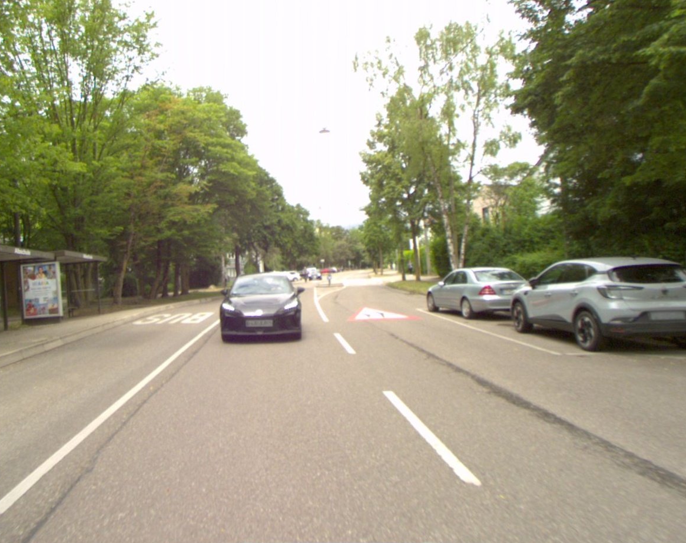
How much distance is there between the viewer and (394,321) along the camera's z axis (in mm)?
16972

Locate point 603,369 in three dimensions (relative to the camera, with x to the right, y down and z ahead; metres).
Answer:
(3.89, 1.52, 9.14)

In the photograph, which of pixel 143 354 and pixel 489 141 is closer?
pixel 143 354

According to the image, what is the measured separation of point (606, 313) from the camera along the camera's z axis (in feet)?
31.0

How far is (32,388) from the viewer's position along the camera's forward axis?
24.5 feet

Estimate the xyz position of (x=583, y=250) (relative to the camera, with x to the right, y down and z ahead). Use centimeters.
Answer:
(854, -75, 2172)

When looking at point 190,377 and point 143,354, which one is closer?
point 190,377

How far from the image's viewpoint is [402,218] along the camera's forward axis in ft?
139

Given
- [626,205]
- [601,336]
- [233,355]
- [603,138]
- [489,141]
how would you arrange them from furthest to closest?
[489,141]
[626,205]
[603,138]
[233,355]
[601,336]

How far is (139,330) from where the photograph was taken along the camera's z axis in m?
15.0

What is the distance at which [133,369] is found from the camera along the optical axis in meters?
9.14

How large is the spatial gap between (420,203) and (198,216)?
48.6 feet

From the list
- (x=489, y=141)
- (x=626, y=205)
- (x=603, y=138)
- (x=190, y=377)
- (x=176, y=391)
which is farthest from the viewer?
(x=489, y=141)

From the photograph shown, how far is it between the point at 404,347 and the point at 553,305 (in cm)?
290

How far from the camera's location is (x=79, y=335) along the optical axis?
41.5ft

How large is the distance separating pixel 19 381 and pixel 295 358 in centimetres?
491

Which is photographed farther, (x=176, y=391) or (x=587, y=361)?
(x=587, y=361)

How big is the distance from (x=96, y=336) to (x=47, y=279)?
4.99m

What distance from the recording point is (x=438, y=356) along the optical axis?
10323 mm

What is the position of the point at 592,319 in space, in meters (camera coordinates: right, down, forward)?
(4.01, 0.81, 9.81)

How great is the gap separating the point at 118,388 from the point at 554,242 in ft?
75.2

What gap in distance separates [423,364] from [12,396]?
6.56 meters

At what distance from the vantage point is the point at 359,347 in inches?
457
